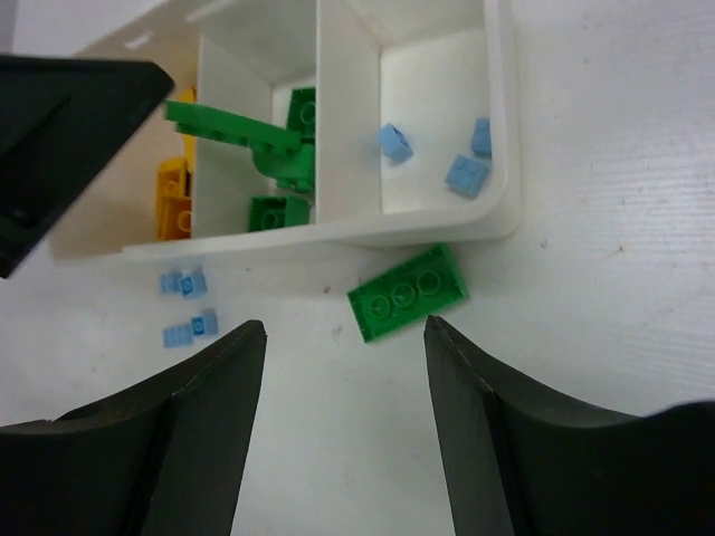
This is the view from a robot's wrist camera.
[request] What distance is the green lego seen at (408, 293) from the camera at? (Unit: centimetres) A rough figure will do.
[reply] roughly 24 centimetres
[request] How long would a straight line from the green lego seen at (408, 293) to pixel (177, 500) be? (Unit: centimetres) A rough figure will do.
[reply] roughly 17 centimetres
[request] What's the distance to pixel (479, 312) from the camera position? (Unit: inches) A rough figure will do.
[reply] roughly 9 inches
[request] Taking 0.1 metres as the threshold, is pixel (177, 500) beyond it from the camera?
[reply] nope
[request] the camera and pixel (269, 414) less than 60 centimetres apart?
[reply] yep
